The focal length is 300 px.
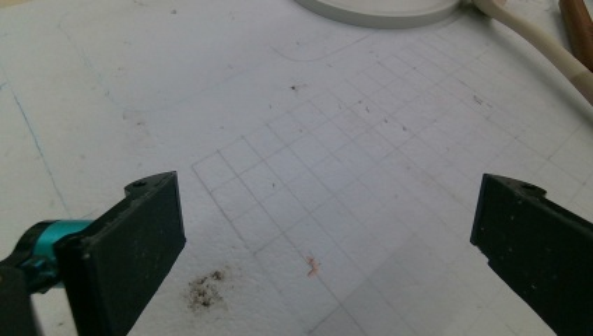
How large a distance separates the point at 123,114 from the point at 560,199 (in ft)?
0.978

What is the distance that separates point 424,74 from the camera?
0.830 feet

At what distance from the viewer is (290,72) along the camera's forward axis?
0.815 feet

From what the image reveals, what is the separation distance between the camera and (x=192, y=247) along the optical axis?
165 mm

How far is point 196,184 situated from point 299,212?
0.216ft

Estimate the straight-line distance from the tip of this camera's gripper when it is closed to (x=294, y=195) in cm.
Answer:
7.3

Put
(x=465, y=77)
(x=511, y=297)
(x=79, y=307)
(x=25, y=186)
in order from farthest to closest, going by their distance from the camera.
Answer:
(x=465, y=77) > (x=25, y=186) > (x=511, y=297) > (x=79, y=307)

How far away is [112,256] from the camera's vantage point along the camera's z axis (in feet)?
0.202

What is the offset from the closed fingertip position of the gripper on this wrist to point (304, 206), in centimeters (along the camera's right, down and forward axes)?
(-0.5, 1.5, 6.8)

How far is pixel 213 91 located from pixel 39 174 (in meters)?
0.123

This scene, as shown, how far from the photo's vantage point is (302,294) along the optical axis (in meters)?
0.154

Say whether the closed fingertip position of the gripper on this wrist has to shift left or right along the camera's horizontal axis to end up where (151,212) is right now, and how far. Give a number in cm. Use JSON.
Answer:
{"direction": "left", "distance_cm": 4.7}

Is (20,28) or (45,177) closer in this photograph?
(45,177)

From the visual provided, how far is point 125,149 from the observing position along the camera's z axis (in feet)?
0.654

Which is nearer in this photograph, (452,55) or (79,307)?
(79,307)

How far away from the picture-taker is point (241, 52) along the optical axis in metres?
0.260

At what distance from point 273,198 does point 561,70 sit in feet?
0.833

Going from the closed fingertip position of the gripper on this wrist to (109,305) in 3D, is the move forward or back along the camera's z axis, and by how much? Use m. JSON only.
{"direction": "back", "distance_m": 0.053}

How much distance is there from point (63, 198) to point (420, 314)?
209mm

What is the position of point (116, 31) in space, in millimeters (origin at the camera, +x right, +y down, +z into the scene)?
(-162, -123, 271)

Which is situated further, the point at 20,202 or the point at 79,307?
the point at 20,202

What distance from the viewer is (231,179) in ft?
0.621

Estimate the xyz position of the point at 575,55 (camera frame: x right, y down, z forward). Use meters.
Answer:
(0.253, -0.102, 0.274)

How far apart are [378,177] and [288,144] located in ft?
0.205

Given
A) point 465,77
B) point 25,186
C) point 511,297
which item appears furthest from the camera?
point 465,77

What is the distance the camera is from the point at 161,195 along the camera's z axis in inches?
3.28

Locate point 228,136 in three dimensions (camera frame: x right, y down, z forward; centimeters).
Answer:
(-4.7, -2.2, 20.9)
